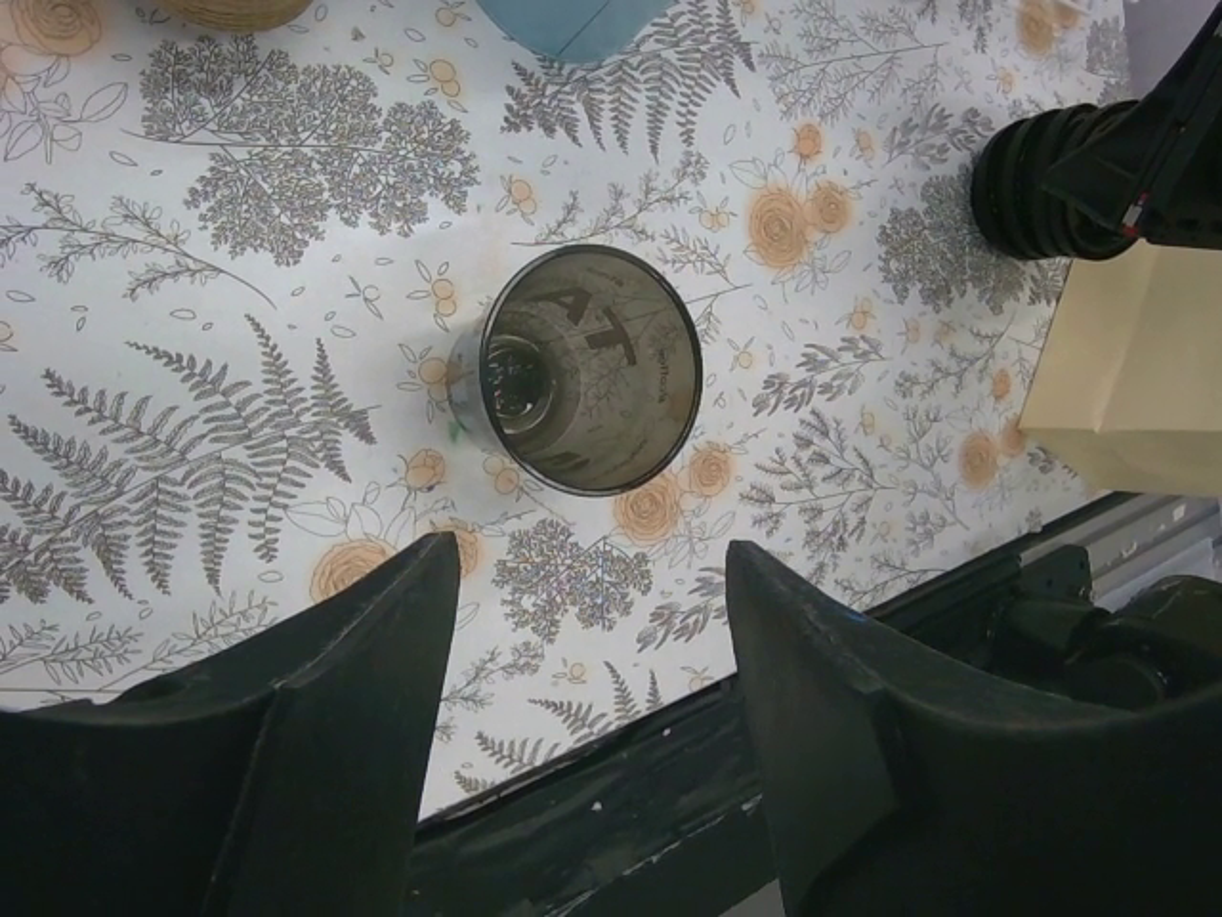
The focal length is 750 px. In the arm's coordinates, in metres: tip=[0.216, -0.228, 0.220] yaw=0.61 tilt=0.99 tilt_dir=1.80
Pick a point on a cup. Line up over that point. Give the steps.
Cup: pixel (579, 377)
Spot straight below the gripper: (369, 509)
Gap right in the image ≈ 0.091 m
Gap up in the image ≈ 0.060 m
Image right, in the arm's axes = (cos(yaw), sin(yaw)) = (cos(0.61), sin(0.61)) = (0.820, 0.573)
Image up, in the arm's axes = (-sin(yaw), cos(yaw)) = (-0.573, 0.820)
Move = gap right * image right + gap up * image up = 0.091 * (0.820, 0.573) + 0.060 * (-0.573, 0.820) = (0.040, 0.101) m
Target = tip + move = (0.216, -0.228) + (0.040, 0.101) = (0.256, -0.127) m
Length of the move = sqrt(0.040^2 + 0.101^2) = 0.109 m
Already lined up (within 0.02 m)? 0.109 >= 0.02, so no
